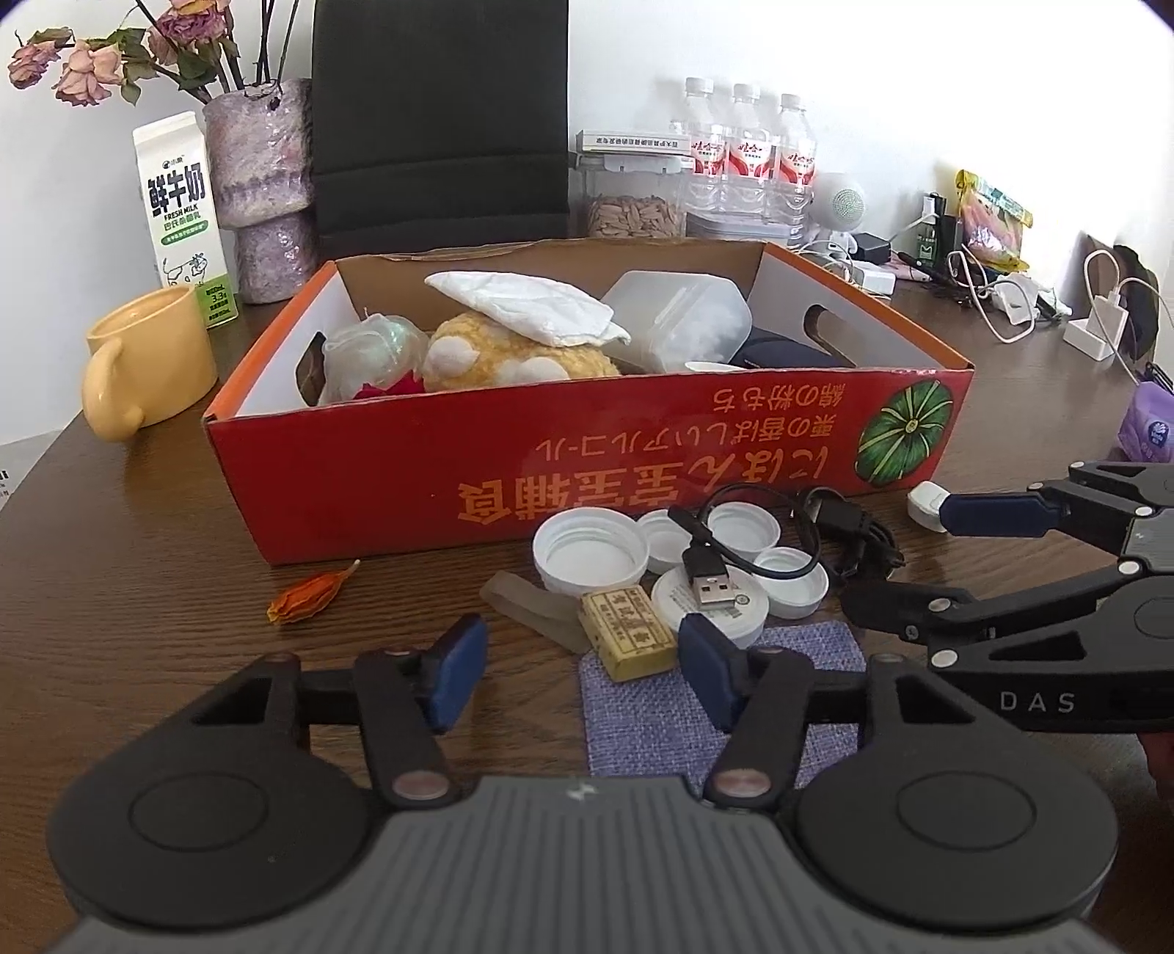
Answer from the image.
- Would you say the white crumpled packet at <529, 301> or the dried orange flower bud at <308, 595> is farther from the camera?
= white crumpled packet
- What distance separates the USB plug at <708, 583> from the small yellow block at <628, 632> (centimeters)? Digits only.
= 3.5
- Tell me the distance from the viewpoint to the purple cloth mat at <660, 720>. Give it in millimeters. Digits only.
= 152
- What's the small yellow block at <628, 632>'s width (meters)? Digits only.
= 0.022
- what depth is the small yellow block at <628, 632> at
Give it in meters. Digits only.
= 0.160
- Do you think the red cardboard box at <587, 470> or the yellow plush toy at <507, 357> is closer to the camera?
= red cardboard box
